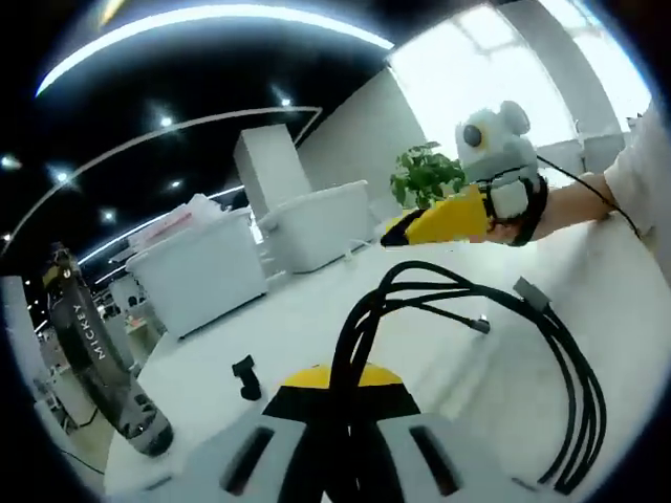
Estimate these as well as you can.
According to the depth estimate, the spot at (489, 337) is 0.16 metres from the camera.
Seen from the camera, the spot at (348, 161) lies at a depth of 3.48 metres.
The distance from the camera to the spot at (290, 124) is 3.32 metres.
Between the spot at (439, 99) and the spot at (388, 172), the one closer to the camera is the spot at (439, 99).
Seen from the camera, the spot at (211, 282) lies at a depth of 0.56 metres.
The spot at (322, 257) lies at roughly 0.75 metres from the camera.
